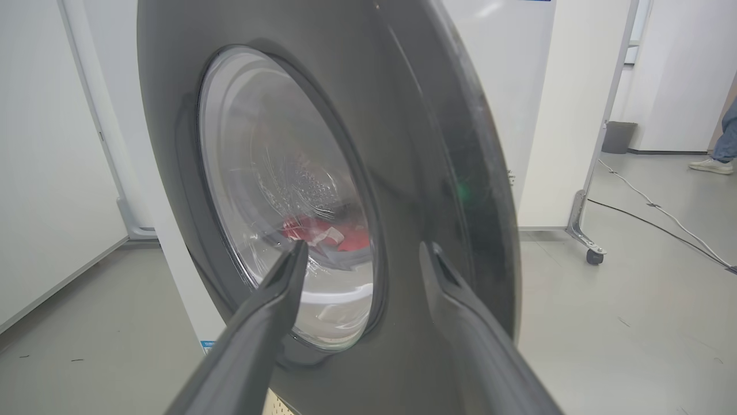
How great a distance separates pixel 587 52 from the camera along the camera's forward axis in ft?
2.851

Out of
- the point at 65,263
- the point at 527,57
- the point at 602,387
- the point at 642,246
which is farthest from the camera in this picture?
the point at 642,246

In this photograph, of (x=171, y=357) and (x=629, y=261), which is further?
(x=629, y=261)

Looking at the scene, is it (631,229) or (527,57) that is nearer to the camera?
(527,57)

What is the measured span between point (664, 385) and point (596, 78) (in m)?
0.909

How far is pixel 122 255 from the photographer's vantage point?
90.9cm

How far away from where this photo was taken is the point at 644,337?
67.1 centimetres

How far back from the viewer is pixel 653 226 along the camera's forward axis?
1.270 meters

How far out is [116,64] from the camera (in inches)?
12.94

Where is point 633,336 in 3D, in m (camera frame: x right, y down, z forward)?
(0.665, 0.297, 0.672)

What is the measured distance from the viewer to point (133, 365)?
54.3cm

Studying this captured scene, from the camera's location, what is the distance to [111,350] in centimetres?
56.9

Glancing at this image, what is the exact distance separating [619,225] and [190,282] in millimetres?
1664

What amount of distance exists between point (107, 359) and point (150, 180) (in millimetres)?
439

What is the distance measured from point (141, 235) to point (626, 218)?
2.150 meters

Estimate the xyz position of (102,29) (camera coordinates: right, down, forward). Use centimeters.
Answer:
(-30.5, -21.8, 29.9)

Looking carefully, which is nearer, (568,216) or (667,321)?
(667,321)

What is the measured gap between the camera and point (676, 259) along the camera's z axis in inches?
39.67

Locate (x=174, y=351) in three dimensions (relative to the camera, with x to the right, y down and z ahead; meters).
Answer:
(-0.415, 0.283, 0.581)

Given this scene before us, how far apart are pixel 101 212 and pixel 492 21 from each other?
4.066ft

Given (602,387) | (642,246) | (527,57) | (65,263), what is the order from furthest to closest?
(642,246) → (65,263) → (602,387) → (527,57)

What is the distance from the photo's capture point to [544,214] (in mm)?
1117

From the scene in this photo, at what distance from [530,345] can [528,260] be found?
0.396 meters
